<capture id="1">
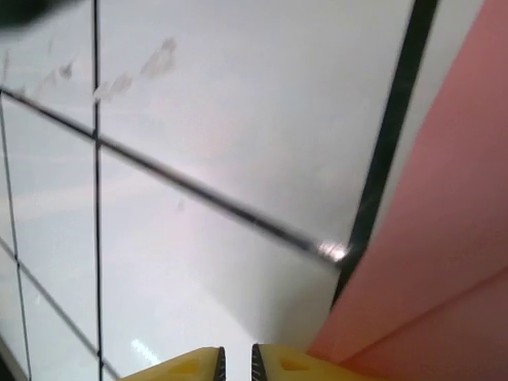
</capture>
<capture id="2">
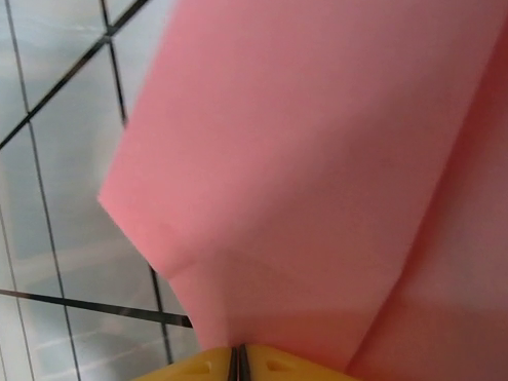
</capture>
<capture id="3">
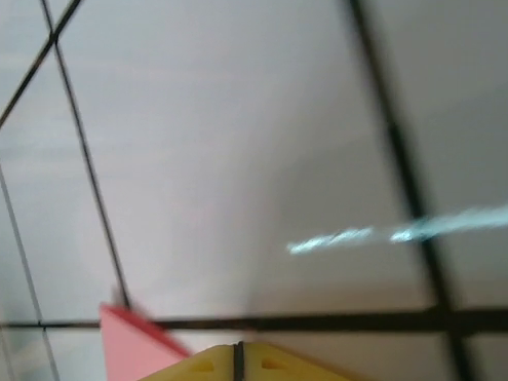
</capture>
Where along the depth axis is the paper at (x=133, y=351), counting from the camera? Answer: 124 millimetres
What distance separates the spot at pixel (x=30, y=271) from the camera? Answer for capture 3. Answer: 196 millimetres
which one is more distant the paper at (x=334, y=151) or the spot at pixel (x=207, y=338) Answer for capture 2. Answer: The spot at pixel (x=207, y=338)
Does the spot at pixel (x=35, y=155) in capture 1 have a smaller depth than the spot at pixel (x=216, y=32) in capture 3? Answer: No
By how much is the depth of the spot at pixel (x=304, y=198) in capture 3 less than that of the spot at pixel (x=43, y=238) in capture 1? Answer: 118 millimetres
